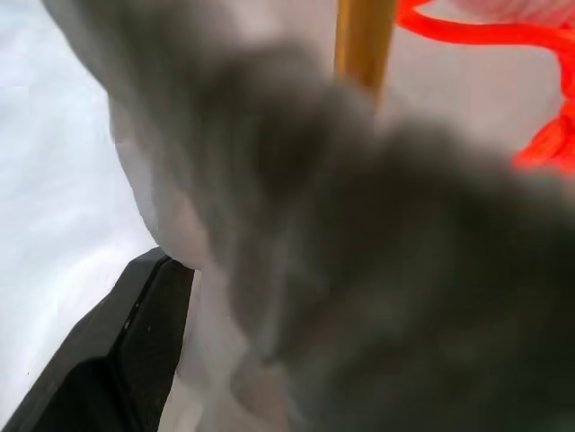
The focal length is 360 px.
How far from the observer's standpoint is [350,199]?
0.07 m

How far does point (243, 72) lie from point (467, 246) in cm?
6.1

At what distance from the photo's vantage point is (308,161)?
0.07 metres

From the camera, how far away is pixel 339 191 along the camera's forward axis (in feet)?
0.23

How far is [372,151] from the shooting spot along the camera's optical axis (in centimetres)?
7.2

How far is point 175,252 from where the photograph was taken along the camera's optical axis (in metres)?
0.08

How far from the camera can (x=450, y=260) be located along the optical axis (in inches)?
2.40

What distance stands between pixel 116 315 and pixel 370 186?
0.05 metres

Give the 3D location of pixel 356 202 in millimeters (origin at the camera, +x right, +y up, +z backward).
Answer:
(14, 3, -68)

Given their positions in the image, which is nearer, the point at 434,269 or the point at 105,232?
the point at 434,269

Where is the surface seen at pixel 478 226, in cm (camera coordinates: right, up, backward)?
(3.4, -0.1, -6.2)

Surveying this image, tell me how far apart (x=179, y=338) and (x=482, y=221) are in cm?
6.9

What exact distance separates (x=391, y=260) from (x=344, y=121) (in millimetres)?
30

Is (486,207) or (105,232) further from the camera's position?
(105,232)

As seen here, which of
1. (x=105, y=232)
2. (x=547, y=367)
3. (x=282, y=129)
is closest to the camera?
(x=547, y=367)

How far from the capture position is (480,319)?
0.06 m

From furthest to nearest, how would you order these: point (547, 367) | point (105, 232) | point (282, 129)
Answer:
point (105, 232) > point (282, 129) > point (547, 367)

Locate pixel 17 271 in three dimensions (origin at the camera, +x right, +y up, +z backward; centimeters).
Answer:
(-9.2, -1.8, -12.1)

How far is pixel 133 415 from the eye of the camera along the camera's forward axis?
0.210 ft

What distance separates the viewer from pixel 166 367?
0.251 ft

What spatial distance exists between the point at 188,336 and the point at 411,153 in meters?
0.07

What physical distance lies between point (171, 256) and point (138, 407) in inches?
1.22
